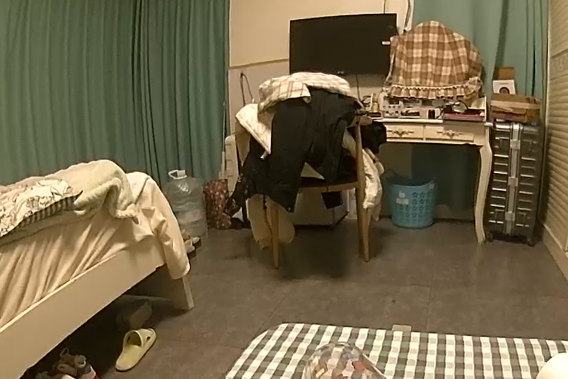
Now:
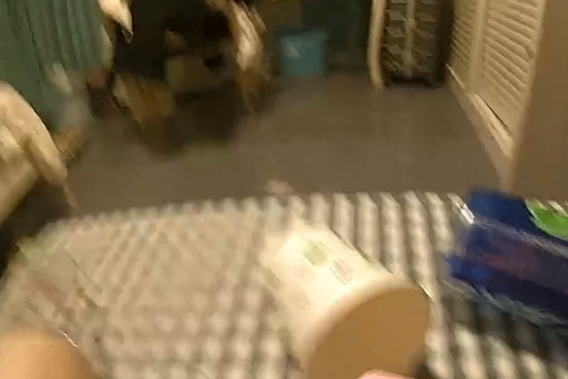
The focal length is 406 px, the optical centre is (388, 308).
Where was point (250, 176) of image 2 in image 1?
[367, 315]
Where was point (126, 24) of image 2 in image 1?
[264, 144]
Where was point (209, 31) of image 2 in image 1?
[340, 166]
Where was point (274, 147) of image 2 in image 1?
[390, 290]
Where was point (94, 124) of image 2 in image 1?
[206, 233]
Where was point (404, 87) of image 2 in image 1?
[505, 243]
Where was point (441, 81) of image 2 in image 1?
[538, 239]
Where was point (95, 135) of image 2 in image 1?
[206, 245]
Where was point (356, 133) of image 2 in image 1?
[465, 285]
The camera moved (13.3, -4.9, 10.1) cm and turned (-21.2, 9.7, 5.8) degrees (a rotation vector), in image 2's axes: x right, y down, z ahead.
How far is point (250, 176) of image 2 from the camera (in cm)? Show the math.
Same point in image 1: (367, 315)
Lens distortion: too large to triangulate
Depth by eye ≈ 132.1 cm
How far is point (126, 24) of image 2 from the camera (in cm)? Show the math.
Same point in image 1: (264, 144)
Lens distortion: too large to triangulate
Depth by eye ≈ 95.7 cm
